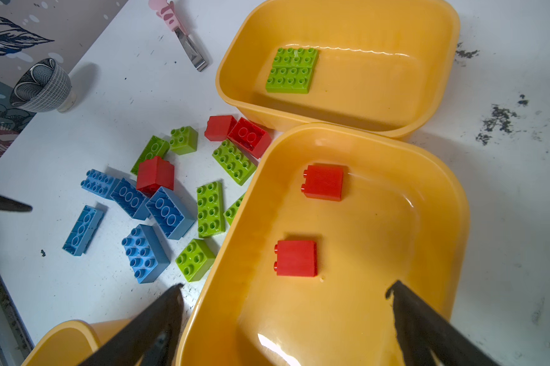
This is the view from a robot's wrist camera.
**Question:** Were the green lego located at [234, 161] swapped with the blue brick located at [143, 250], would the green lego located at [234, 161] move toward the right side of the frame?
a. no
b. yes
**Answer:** a.

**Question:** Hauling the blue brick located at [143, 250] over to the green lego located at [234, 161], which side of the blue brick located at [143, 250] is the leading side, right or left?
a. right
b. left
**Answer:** a.

